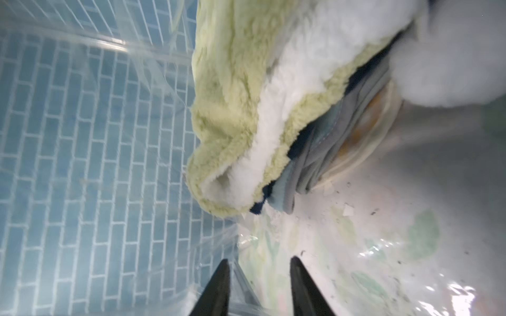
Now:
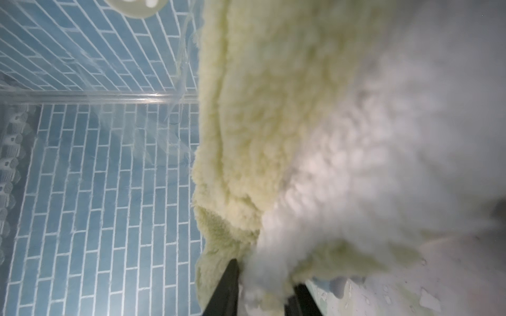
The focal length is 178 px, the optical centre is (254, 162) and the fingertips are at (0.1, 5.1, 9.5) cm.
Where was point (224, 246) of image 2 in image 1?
[219, 137]
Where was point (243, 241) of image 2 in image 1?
[234, 137]
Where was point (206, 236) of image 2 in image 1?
[205, 135]
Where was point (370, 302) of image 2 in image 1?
[312, 228]
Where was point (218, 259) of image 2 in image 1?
[213, 144]
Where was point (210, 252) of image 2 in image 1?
[206, 141]
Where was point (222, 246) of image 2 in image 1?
[217, 137]
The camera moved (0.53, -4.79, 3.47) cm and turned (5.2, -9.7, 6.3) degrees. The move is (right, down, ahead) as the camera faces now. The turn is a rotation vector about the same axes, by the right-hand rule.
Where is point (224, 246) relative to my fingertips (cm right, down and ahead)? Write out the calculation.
In image 1: (219, 137)
Lens distortion: small
With the camera's turn undone = (219, 137) rotated by (-5.2, 9.7, -6.3) degrees = (248, 156)
Shift in y = 156 - 246 = -90 px
Pixels from centre = 156 - 162 = -6 px
Depth = (focal length * move down - pixels from centre * move ahead) / shift = (178 * (-4.79) - (-6) * 3.47) / (-90) = (-852.62 - (-20.82)) / (-90) = -831.8 / (-90) = 9.2 cm
Right of the camera: about -1.5 cm
Down from the camera: about 4.1 cm
Offset = (right, down, depth) - fingertips = (-1.5, 4.1, 9.2) - (0.1, 5.1, 9.5) = (-1.6, -1.0, -0.3) cm
Between the fingers? yes
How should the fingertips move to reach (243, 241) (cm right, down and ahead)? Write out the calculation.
In image 1: (234, 137)
Lens distortion: small, but non-square pixels can throw off triangulation
Depth: about 9.2 cm
Right of the camera: about -0.6 cm
Down from the camera: about 3.8 cm
Offset = (right, down, depth) - fingertips = (-0.6, 3.8, 9.2) - (0.1, 5.1, 9.5) = (-0.7, -1.3, -0.3) cm
Between the fingers? maybe
